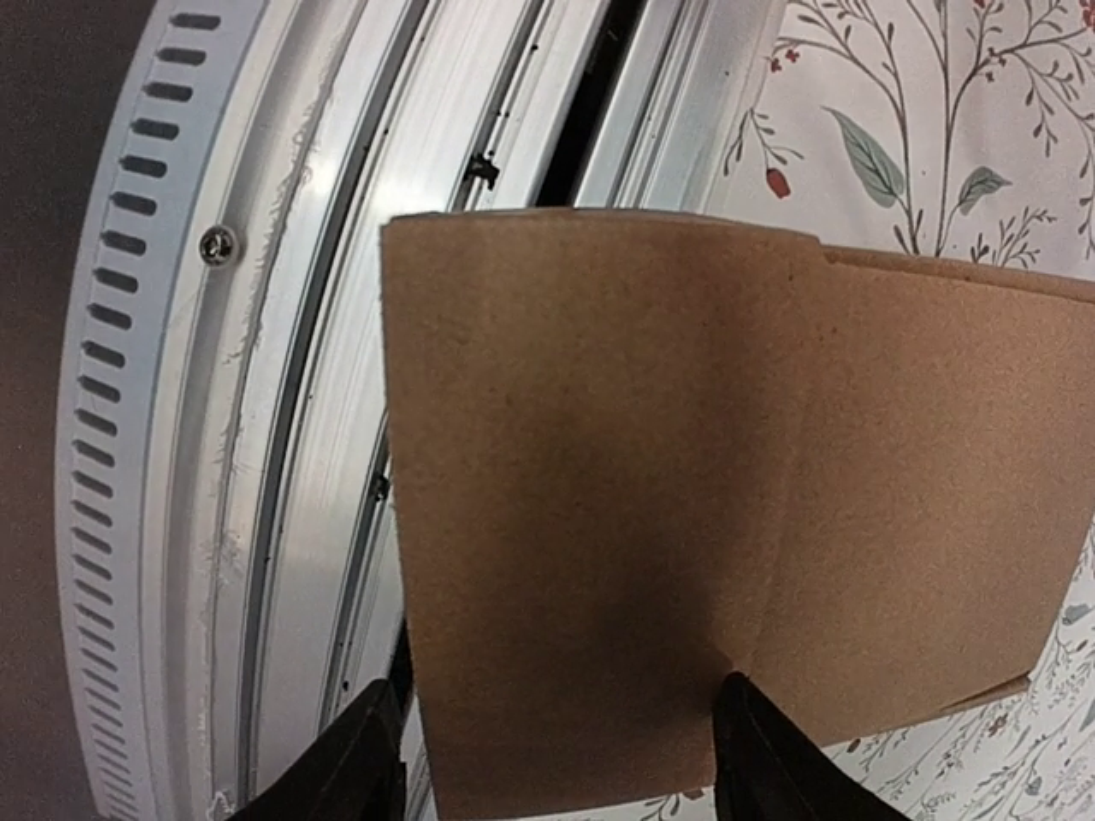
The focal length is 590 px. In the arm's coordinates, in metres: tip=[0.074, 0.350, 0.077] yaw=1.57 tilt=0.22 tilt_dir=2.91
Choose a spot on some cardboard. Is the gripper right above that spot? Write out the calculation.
Cardboard: at (702, 448)
Going straight down, the gripper lands at: (557, 708)
Gap right in the picture ≈ 0.020 m
Gap up in the picture ≈ 0.049 m
Picture right, in the arm's axes = (cos(yaw), sin(yaw)) = (cos(1.57), sin(1.57)) = (0.001, 1.000)
Picture up, in the arm's axes = (-sin(yaw), cos(yaw)) = (-1.000, 0.001)
Move = gap right * picture right + gap up * picture up = 0.020 * (0.001, 1.000) + 0.049 * (-1.000, 0.001) = (-0.049, 0.020) m
Target = tip + move = (0.074, 0.350) + (-0.049, 0.020) = (0.025, 0.370) m
Length of the move = sqrt((-0.049)^2 + 0.020^2) = 0.053 m
Lined up (within 0.02 m)? 0.053 >= 0.02, so no
